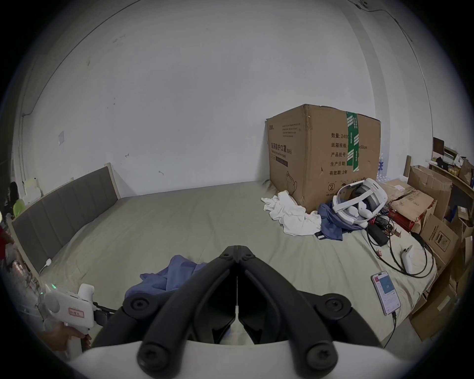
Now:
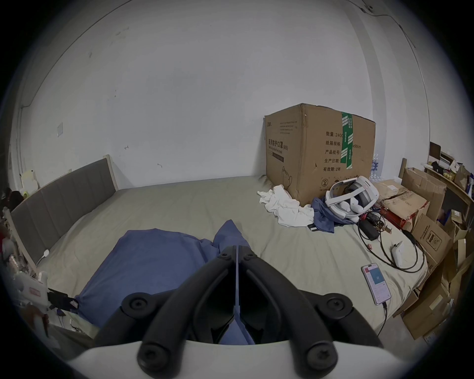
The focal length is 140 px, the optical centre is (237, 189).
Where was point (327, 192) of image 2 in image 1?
[334, 197]
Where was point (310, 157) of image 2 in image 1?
[316, 161]
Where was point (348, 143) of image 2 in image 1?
[354, 145]
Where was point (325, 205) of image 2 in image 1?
[332, 211]
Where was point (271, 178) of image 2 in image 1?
[275, 184]
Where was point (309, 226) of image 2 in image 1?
[316, 235]
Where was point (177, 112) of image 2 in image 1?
[177, 118]
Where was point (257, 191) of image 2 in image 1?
[261, 197]
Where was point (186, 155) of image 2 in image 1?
[187, 162]
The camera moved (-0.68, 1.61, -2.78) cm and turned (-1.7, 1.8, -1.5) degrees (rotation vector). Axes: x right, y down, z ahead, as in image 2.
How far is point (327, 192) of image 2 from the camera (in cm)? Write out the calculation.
Same point in image 1: (334, 197)
Lens distortion: too large to triangulate
Depth ≈ 56.9 cm
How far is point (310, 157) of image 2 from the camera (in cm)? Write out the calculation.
Same point in image 1: (316, 161)
Lens distortion: too large to triangulate
Depth ≈ 54.4 cm
